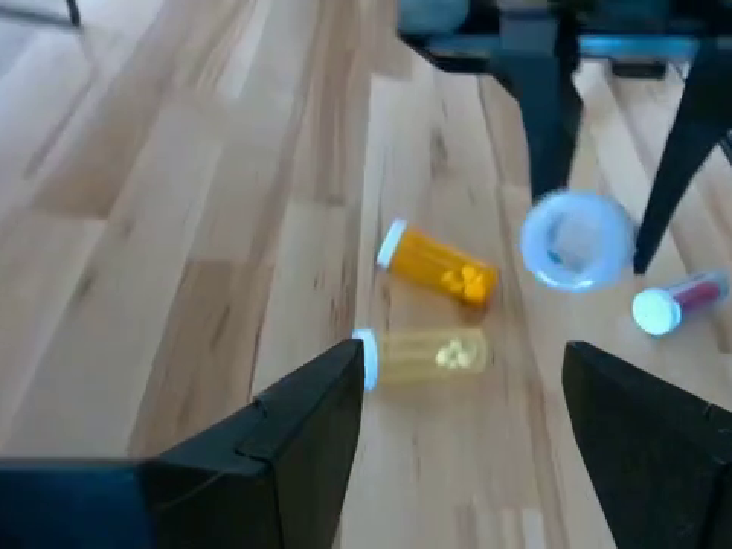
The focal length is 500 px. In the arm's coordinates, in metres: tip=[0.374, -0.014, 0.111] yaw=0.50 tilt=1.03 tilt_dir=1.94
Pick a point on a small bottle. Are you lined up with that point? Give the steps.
Small bottle: pixel (410, 357)
Going straight down, the gripper lands at: (390, 505)
Error right in the picture ≈ 0.006 m
Error up in the picture ≈ 0.065 m
Picture right, in the arm's axes = (cos(yaw), sin(yaw)) = (cos(0.50), sin(0.50)) = (0.878, 0.479)
Picture up, in the arm's axes = (-sin(yaw), cos(yaw)) = (-0.479, 0.878)
Move = error right * picture right + error up * picture up = 0.006 * (0.878, 0.479) + 0.065 * (-0.479, 0.878) = (-0.026, 0.060) m
New position = tip + move = (0.374, -0.014) + (-0.026, 0.060) = (0.348, 0.046) m
Distance to move = sqrt((-0.026)^2 + 0.060^2) = 0.065 m
Lined up (within 0.02 m)? 0.065 >= 0.02, so no
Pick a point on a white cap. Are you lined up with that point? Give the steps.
White cap: pixel (658, 311)
Going straight down, the gripper lands at: (390, 505)
Error right in the picture ≈ 0.146 m
Error up in the picture ≈ 0.106 m
Picture right, in the arm's axes = (cos(yaw), sin(yaw)) = (cos(0.50), sin(0.50)) = (0.878, 0.479)
Picture up, in the arm's axes = (-sin(yaw), cos(yaw)) = (-0.479, 0.878)
Move = error right * picture right + error up * picture up = 0.146 * (0.878, 0.479) + 0.106 * (-0.479, 0.878) = (0.077, 0.163) m
New position = tip + move = (0.374, -0.014) + (0.077, 0.163) = (0.451, 0.149) m
Distance to move = sqrt(0.077^2 + 0.163^2) = 0.180 m
Lined up (within 0.02 m)? 0.180 >= 0.02, so no
